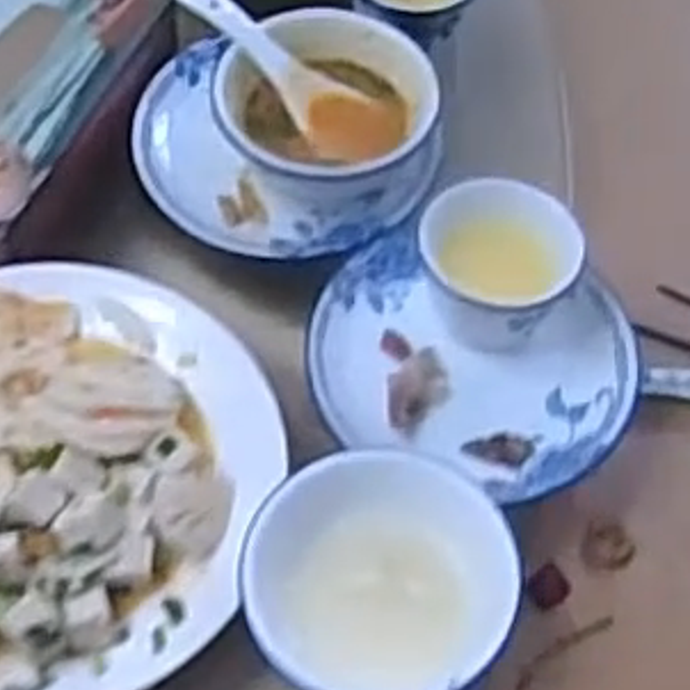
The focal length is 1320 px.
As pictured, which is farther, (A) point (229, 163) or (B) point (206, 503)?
(A) point (229, 163)

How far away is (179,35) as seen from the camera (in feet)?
2.42

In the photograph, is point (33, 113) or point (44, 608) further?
point (33, 113)

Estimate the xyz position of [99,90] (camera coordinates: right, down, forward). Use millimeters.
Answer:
(-125, -130, 676)

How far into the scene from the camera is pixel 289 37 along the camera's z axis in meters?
0.70

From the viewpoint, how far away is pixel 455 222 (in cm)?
61.3

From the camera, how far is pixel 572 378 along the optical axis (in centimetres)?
62.5

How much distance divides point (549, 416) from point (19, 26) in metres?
0.34

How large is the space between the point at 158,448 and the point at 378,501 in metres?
0.10

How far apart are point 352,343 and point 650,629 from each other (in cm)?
19.3

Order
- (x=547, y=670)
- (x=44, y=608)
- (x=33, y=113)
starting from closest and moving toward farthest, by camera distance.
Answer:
1. (x=44, y=608)
2. (x=547, y=670)
3. (x=33, y=113)

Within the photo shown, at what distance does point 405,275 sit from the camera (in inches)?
25.64

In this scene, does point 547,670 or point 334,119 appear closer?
point 547,670

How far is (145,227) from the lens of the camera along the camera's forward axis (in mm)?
698

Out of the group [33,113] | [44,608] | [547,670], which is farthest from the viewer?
[33,113]

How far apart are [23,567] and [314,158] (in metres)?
0.26

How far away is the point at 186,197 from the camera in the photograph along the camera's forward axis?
26.10 inches

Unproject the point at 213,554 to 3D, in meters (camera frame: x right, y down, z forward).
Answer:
(-0.057, 0.090, 0.566)

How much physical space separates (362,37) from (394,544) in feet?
0.92

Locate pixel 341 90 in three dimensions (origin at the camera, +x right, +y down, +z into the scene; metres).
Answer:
(-0.002, -0.132, 0.685)

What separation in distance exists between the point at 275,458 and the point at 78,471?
8.7cm

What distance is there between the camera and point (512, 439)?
60.5 cm

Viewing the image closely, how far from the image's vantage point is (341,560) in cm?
56.2
